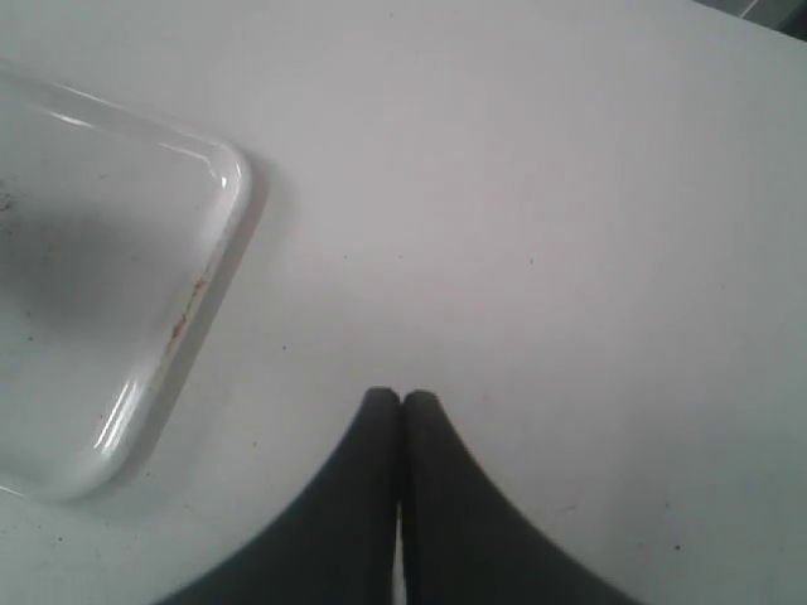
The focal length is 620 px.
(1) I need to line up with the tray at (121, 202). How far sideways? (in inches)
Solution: 5.6 to the left
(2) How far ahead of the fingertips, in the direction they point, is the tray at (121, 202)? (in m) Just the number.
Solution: 0.218
